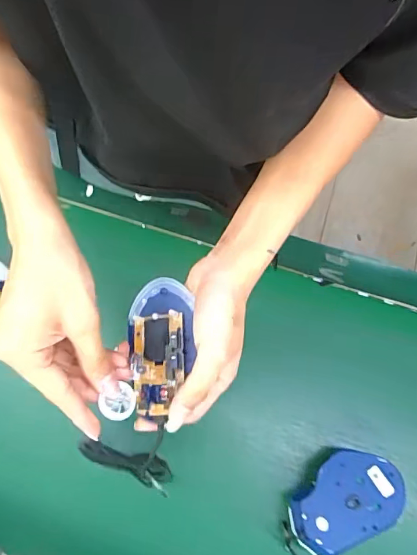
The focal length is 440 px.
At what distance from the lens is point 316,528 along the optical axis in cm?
45.2

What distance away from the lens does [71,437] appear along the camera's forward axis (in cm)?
68.4

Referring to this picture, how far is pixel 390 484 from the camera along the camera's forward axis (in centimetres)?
47.0

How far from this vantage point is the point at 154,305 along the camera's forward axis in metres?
0.382

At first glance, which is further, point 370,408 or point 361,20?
point 370,408

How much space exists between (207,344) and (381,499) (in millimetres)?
276

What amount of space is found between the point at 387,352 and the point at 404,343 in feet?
0.083

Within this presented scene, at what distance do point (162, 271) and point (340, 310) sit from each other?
0.771 ft

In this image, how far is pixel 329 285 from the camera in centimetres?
58.0

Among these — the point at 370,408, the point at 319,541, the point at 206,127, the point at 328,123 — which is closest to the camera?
the point at 206,127

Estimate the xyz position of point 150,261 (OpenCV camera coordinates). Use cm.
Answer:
(-8.0, -2.5, 58.7)

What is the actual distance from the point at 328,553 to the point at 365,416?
15.7 centimetres

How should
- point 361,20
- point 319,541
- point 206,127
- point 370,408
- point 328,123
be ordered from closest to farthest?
point 361,20, point 206,127, point 328,123, point 319,541, point 370,408

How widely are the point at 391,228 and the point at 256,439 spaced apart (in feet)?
3.528

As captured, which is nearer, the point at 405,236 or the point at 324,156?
the point at 324,156

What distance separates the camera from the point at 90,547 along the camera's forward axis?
609 mm

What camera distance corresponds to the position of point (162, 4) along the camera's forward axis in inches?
8.33

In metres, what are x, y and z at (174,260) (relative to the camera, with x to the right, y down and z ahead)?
(-0.047, -0.026, 0.588)

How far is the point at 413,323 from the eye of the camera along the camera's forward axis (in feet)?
1.910

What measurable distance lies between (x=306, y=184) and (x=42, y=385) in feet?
0.814

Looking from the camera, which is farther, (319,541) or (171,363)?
(319,541)

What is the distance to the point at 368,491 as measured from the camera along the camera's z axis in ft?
1.549

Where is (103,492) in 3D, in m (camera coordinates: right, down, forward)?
(-0.153, 0.306, 0.646)
